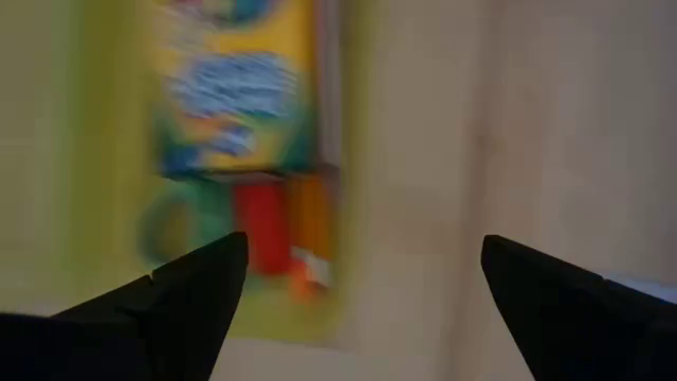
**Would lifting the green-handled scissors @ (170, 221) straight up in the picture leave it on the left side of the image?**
Yes.

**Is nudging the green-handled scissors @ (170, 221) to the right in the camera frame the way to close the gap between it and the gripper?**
Yes.

